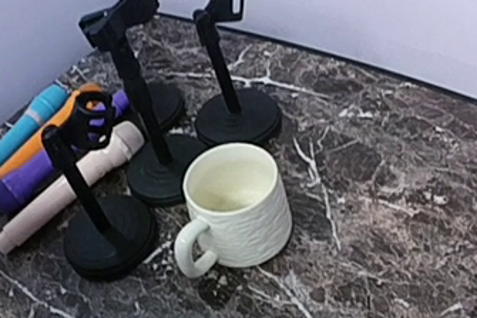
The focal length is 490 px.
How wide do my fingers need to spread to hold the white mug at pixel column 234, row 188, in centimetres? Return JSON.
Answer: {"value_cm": 9.0}
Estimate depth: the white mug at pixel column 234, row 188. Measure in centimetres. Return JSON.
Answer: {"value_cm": 49.5}
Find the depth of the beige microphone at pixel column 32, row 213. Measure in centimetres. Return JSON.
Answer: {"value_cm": 56.9}
